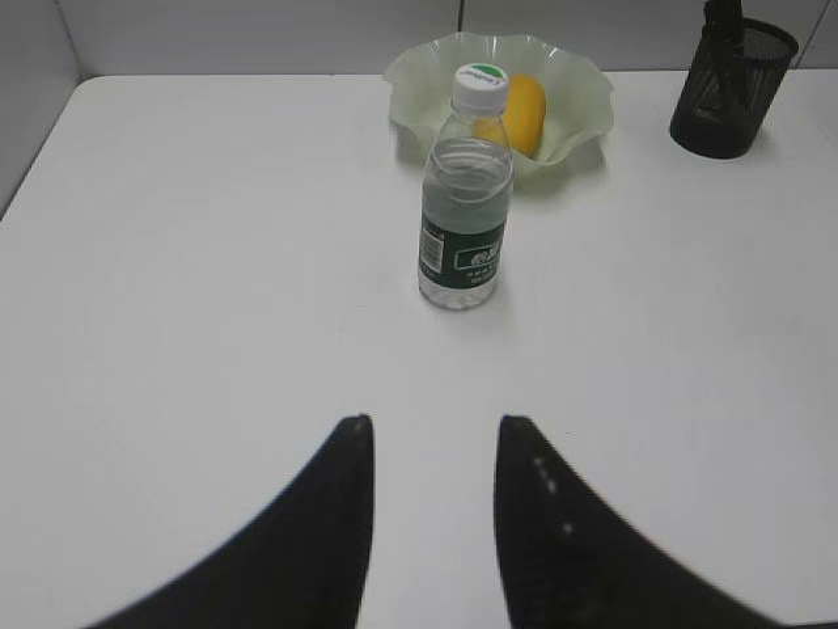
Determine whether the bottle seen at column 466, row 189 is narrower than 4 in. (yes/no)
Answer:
Yes
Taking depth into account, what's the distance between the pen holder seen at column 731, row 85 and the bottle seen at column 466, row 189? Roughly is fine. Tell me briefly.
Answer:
It comes to 12 in.
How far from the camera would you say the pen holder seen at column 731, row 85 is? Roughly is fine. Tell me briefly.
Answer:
Close to 22 in.
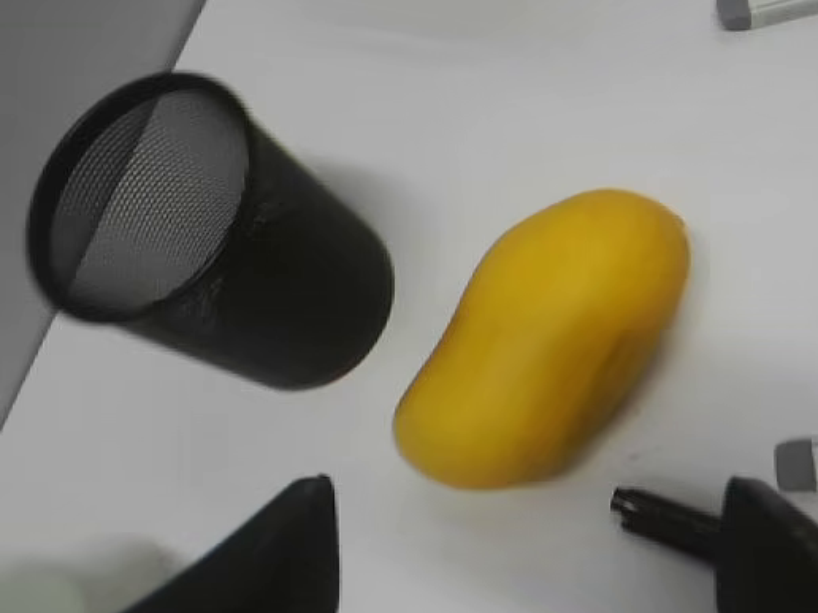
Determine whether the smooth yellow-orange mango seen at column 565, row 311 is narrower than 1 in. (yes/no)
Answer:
No
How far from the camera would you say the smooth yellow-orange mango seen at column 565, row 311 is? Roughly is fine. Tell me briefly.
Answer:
Close to 9 in.
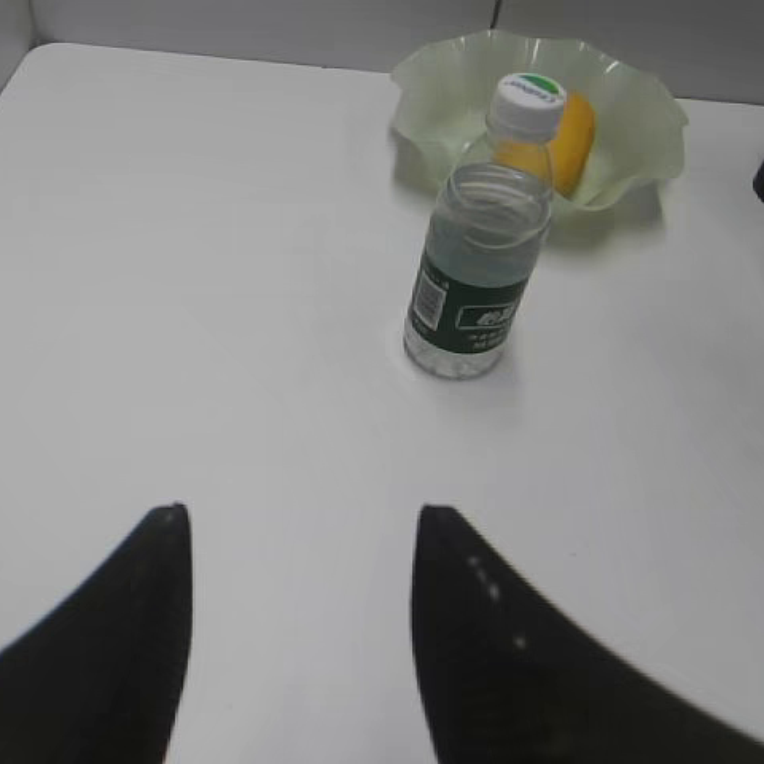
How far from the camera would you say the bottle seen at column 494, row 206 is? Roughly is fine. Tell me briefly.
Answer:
Close to 15 in.
